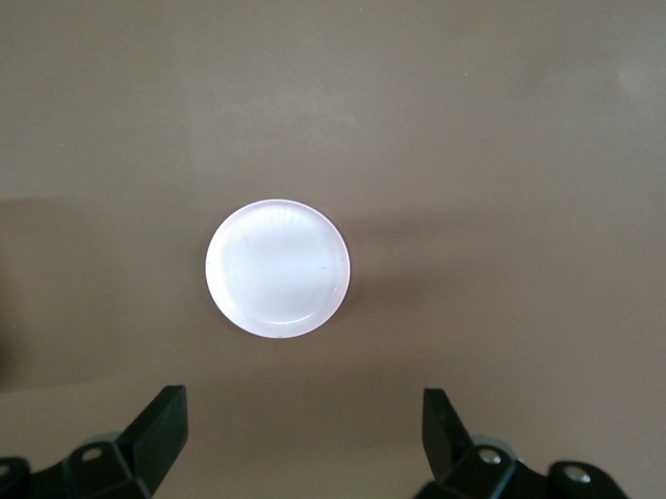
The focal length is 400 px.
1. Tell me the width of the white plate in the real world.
7.2 in
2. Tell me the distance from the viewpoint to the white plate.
20.9 in
